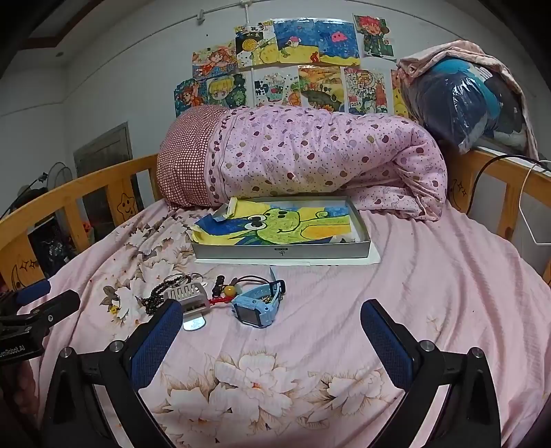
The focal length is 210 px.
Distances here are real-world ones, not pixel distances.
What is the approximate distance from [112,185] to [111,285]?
15.41 inches

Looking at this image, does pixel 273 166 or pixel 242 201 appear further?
pixel 242 201

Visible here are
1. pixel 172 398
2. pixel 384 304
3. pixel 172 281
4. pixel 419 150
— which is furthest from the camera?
pixel 419 150

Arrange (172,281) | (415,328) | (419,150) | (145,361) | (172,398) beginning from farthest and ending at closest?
(419,150) > (172,281) > (415,328) > (172,398) > (145,361)

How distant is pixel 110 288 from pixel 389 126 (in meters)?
0.713

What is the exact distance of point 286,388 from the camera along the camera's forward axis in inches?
6.84

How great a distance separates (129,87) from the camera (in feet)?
3.359

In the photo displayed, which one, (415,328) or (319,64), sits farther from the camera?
(319,64)

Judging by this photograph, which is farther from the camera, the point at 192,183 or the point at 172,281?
the point at 192,183

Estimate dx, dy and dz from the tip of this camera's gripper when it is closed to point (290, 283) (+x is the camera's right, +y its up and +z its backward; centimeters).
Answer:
(2.9, -3.1, -19.7)

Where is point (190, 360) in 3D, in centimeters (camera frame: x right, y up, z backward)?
(-9.5, -14.1, -20.7)

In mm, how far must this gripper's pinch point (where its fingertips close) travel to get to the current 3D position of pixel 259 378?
122

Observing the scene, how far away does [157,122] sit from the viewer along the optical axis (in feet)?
3.794

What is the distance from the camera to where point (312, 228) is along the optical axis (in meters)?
0.483

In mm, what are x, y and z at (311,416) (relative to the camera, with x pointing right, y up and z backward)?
(37, -162, -142)

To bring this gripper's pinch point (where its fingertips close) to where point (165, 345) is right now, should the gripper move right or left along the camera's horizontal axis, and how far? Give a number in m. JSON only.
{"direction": "left", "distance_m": 0.051}

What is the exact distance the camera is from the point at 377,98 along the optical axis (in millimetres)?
950

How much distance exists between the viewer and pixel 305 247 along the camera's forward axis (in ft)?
1.202

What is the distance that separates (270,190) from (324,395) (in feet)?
1.640

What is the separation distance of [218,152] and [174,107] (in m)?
0.961

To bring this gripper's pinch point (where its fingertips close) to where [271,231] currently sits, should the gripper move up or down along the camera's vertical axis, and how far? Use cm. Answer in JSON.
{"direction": "up", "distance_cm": 5.5}

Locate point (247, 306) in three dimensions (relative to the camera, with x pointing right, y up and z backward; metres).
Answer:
(-0.029, -0.081, -0.248)

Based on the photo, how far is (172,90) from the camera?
1044mm

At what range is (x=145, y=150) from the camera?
125.9 cm

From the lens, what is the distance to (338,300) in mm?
279

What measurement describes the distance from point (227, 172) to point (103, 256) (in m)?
0.394

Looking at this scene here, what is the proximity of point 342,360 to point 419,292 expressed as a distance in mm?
157
